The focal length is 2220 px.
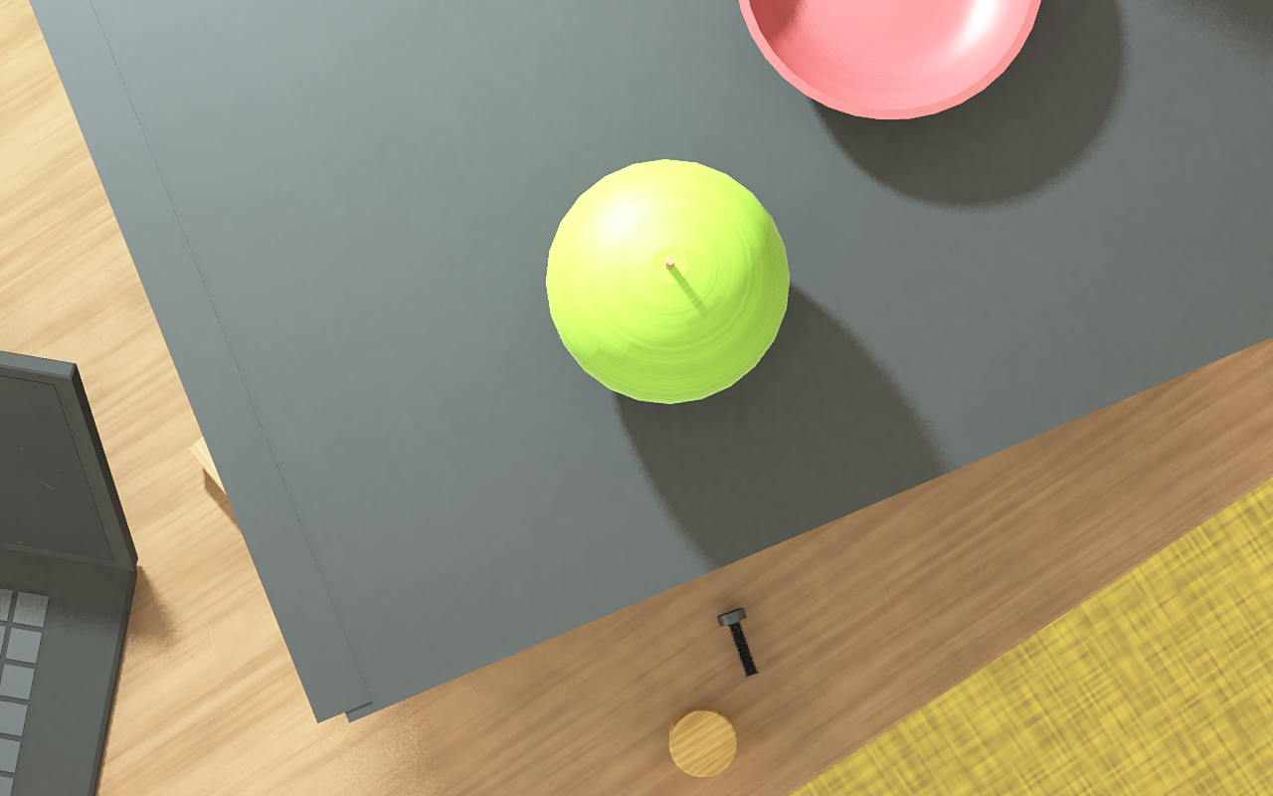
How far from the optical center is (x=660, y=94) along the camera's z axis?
690 millimetres

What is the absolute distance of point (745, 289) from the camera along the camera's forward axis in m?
0.625

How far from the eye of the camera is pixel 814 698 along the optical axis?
1.167 meters

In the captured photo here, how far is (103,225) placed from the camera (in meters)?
1.188

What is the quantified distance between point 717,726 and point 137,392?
35.4cm

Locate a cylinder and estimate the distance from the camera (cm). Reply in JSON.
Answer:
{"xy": [702, 741], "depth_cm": 113.8}

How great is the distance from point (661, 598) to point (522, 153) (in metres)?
0.518

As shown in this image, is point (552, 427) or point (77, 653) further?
point (77, 653)

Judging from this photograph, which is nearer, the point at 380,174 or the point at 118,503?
the point at 380,174

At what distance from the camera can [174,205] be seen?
687 millimetres

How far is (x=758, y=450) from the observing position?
0.681 m

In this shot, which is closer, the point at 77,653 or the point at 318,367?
the point at 318,367

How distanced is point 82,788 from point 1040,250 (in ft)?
2.192

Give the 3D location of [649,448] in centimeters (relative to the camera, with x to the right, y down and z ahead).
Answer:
(0.4, 1.5, 68.1)

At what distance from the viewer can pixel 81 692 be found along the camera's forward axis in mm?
1154

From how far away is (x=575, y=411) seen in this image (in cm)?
68.2

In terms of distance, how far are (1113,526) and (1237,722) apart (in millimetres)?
688

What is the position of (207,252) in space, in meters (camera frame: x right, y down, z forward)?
(-0.133, -0.045, 0.686)
